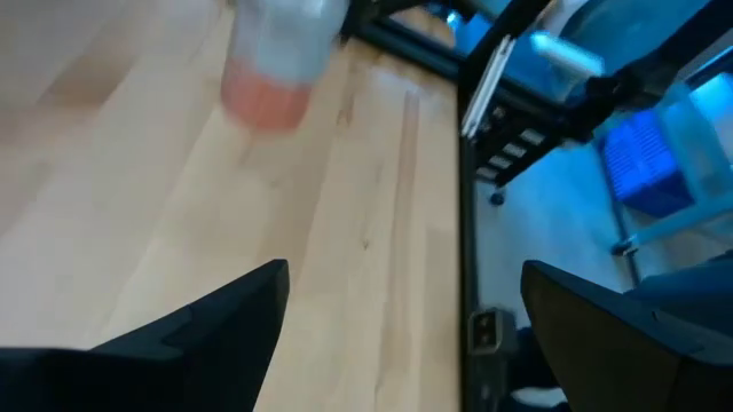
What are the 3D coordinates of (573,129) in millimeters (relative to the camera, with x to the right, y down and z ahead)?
(383, -151, 694)

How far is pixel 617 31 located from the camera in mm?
1457

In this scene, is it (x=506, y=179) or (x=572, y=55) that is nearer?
(x=506, y=179)

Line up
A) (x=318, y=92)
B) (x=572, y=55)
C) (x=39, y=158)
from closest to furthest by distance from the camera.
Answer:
(x=39, y=158)
(x=318, y=92)
(x=572, y=55)

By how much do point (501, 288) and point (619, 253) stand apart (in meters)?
0.924

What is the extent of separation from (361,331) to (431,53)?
484 mm

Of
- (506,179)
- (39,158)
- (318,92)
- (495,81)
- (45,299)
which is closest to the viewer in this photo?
(45,299)

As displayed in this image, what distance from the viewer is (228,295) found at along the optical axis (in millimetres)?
80

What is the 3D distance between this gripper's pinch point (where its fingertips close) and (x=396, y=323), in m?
0.298

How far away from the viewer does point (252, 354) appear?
0.082 metres

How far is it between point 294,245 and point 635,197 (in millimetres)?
2357

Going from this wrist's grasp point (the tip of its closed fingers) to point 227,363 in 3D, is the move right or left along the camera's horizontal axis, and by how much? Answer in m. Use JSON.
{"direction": "left", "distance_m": 0.038}

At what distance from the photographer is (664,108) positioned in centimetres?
207.6

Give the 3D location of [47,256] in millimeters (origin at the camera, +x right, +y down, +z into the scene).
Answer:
(-258, 38, 294)

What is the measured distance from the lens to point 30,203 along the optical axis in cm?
30.6

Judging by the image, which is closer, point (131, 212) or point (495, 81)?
point (131, 212)

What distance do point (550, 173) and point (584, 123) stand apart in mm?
1552

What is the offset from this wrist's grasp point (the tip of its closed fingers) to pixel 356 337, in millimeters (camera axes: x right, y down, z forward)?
(-23, 106, 256)

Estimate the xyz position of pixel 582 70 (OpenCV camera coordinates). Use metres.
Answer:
(0.641, -0.421, 1.109)

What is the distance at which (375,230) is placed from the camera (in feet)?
1.418

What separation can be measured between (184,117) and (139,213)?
12.3 centimetres

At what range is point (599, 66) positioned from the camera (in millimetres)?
1137

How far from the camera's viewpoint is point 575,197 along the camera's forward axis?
209.3cm

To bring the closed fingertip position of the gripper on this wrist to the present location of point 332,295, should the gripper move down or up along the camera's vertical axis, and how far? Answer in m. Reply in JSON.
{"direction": "down", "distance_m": 0.068}

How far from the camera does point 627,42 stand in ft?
4.831

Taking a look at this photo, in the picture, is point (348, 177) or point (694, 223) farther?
point (694, 223)

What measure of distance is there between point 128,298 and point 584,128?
0.749 m
